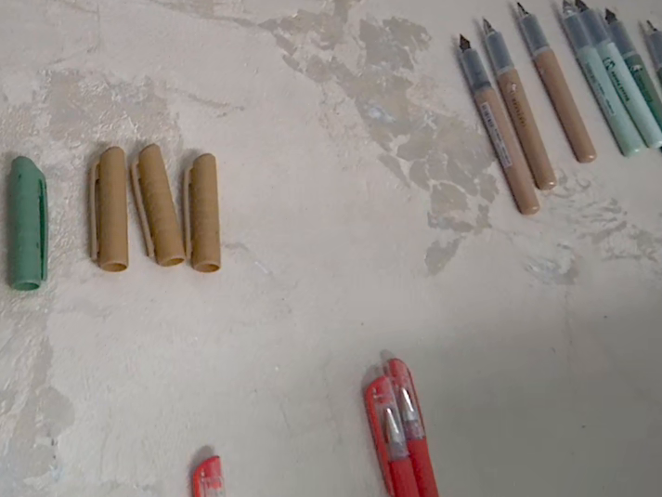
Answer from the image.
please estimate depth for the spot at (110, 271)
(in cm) 27.8cm
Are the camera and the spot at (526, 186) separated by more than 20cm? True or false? True
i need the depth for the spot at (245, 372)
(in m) 0.304m
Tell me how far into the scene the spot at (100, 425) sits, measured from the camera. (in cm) 25.3cm
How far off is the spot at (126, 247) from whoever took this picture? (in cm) 27.7cm
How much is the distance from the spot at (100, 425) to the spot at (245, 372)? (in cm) 7.7cm
